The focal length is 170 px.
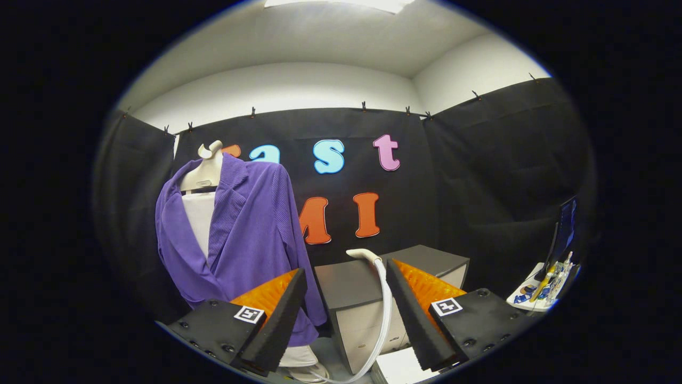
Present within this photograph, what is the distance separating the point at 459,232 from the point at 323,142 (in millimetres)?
1255

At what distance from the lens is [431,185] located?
129.1cm

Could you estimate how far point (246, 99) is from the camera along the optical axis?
105.3 cm

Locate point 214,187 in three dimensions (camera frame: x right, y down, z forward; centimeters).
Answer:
(-32.2, -3.3, 34.1)

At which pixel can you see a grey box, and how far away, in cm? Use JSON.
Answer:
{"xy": [363, 282], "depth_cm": 51.9}

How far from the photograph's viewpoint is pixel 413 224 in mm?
1224

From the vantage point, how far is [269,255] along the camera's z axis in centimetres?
33.4

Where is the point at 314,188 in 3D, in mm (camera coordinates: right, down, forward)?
(-194, -74, 1052)

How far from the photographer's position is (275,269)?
0.330 metres

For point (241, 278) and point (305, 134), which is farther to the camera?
point (305, 134)

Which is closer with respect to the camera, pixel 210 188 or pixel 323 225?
pixel 210 188

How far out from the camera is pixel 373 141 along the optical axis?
3.877 feet

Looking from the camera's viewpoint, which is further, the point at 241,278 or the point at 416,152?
the point at 416,152

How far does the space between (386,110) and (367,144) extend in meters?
0.438

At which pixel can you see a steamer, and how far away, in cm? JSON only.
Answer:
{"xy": [367, 256], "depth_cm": 63.9}

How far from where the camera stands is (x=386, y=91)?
4.651 feet

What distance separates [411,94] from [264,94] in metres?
1.515

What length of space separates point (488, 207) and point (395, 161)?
2.595 ft

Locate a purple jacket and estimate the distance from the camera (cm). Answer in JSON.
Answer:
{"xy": [250, 234], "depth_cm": 33.2}

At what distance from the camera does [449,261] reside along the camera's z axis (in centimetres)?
55.7
